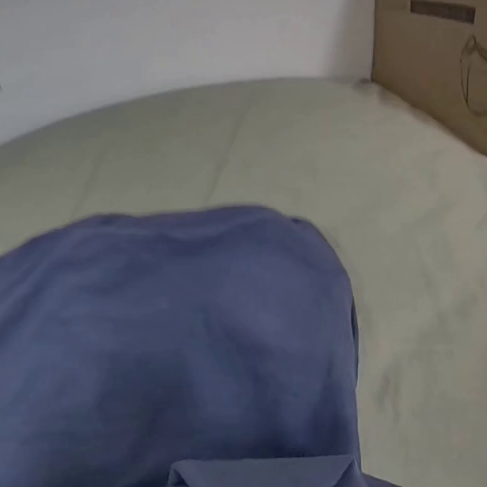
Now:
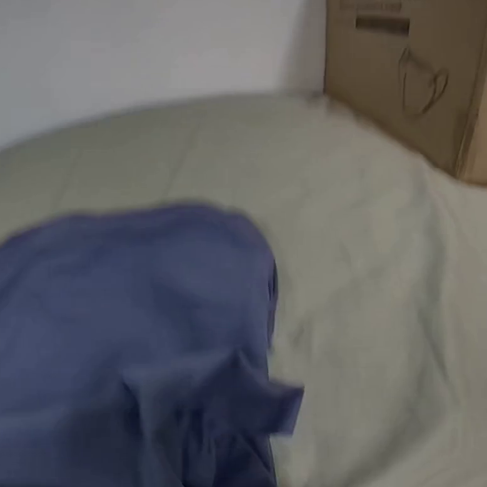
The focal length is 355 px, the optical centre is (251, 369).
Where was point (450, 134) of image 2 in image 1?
out of view
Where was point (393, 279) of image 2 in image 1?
[483, 316]
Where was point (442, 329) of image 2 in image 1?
out of view
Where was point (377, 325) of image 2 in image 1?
[471, 379]
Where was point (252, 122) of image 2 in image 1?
[301, 112]
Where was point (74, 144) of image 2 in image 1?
[104, 132]
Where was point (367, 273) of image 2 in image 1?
[454, 308]
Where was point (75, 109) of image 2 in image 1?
[105, 95]
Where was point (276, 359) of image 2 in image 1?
[358, 424]
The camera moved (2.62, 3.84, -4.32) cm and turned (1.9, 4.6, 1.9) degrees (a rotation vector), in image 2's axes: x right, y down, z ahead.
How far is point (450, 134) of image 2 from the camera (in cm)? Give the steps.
In image 1: out of view, so can't triangulate
Depth by eye ≈ 38.2 cm
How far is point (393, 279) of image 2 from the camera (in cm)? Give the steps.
In image 1: (483, 316)
Lens distortion: too large to triangulate
Depth by eye ≈ 26.4 cm
